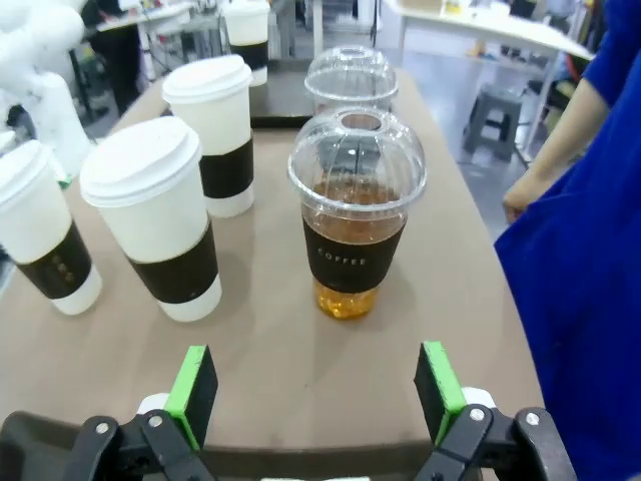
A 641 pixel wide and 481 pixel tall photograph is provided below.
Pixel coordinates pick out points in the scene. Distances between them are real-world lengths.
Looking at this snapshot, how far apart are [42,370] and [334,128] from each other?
0.345 metres

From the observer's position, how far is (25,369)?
0.264m

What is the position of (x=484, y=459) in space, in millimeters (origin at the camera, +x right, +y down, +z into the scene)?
(47, 60, 85)

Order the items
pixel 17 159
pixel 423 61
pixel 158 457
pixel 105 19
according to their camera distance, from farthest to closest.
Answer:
pixel 423 61, pixel 105 19, pixel 17 159, pixel 158 457

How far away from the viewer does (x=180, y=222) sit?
233mm

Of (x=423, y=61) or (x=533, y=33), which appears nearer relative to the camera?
(x=533, y=33)

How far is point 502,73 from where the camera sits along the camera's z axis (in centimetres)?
339.5

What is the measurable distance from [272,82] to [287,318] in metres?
0.543

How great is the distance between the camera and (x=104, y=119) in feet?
8.572

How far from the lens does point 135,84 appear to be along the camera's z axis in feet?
9.272

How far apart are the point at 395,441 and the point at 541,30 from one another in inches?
94.52

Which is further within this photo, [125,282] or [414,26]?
[414,26]

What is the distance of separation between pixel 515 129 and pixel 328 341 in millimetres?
2236

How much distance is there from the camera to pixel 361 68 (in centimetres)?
29.7

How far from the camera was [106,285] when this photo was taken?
34.2cm

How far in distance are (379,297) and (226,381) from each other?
0.158 m

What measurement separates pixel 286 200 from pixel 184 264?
196 millimetres

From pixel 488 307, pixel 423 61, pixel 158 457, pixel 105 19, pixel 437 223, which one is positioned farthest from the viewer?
pixel 423 61

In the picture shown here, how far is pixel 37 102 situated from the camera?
0.555m

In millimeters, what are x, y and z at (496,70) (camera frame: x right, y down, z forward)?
(1995, -2049, 3455)

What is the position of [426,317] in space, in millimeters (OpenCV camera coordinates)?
(96, 62, 321)

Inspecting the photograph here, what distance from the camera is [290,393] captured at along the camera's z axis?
27.2 centimetres

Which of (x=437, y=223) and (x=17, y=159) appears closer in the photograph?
(x=17, y=159)
